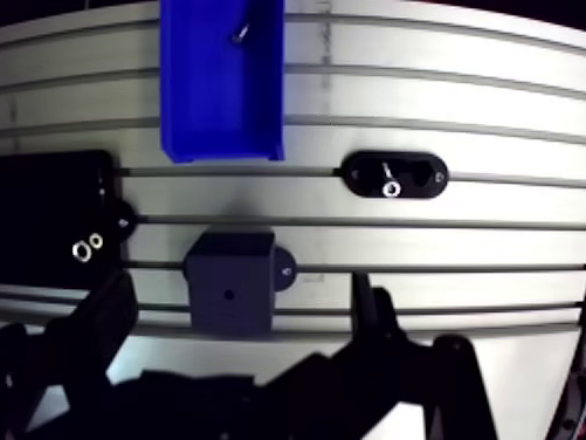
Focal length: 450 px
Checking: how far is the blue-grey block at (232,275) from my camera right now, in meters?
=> 0.389 m
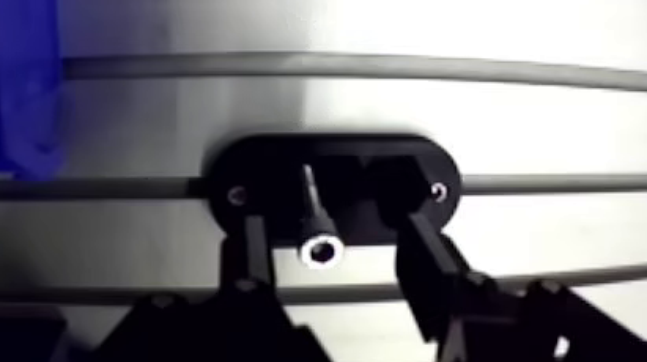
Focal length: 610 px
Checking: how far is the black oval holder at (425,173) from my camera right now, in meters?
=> 0.243 m
